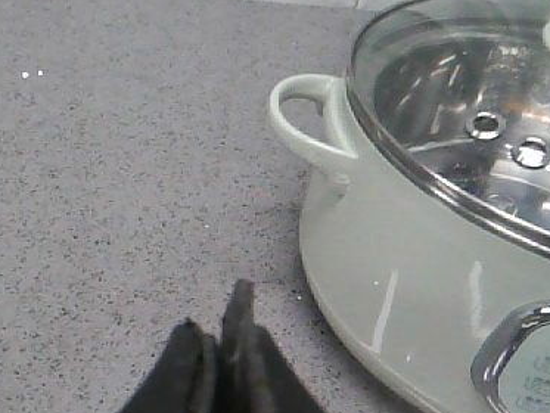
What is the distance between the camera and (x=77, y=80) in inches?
22.50

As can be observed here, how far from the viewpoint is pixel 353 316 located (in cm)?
35.1

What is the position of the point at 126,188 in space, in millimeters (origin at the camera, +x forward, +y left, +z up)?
(477, 99, 12)

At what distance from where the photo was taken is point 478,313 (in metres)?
0.30

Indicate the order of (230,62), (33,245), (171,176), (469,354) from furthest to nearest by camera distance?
(230,62), (171,176), (33,245), (469,354)

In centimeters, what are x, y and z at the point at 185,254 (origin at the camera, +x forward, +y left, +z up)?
(43.6, 5.5, -2.9)

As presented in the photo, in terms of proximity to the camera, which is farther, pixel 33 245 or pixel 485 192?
pixel 485 192

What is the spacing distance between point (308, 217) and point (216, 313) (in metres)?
0.08

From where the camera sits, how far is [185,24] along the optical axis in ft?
2.21

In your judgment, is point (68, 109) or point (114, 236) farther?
point (68, 109)

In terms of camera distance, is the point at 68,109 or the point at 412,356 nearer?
the point at 412,356

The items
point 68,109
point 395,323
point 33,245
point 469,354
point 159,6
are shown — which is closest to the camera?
point 469,354

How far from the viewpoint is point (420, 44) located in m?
0.42

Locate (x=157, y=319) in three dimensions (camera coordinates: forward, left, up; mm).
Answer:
(394, 65, -62)

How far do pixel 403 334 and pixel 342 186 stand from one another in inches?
2.83

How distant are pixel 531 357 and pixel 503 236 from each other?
0.05m

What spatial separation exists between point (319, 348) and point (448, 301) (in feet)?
0.36

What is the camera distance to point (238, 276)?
42.9 centimetres

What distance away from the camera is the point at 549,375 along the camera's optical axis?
29.4 centimetres

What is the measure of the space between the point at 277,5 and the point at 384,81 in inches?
14.77

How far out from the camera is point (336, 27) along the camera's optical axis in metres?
0.71

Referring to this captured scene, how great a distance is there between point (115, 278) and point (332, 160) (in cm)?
15.7

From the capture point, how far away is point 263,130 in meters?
0.55
